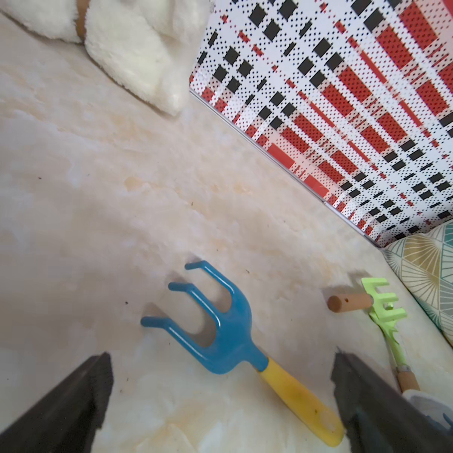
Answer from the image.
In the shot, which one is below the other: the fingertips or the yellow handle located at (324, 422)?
the yellow handle located at (324, 422)
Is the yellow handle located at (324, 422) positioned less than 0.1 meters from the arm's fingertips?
no
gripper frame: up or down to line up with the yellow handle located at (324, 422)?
down
